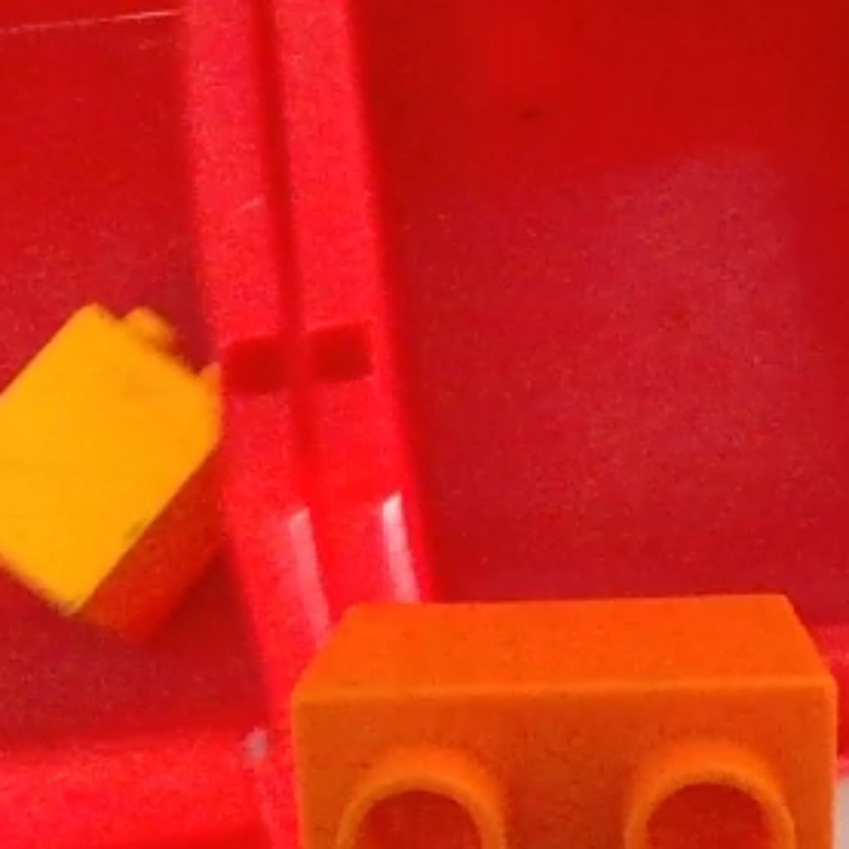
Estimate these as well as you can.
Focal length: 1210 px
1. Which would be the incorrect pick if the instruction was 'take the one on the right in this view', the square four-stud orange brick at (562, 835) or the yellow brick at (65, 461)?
the yellow brick
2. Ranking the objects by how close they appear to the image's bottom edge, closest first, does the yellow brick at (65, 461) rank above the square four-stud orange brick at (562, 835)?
no
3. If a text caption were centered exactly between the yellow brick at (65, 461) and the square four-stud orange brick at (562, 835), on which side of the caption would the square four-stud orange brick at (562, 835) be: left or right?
right
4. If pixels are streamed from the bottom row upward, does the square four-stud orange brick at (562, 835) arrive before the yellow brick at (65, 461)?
yes
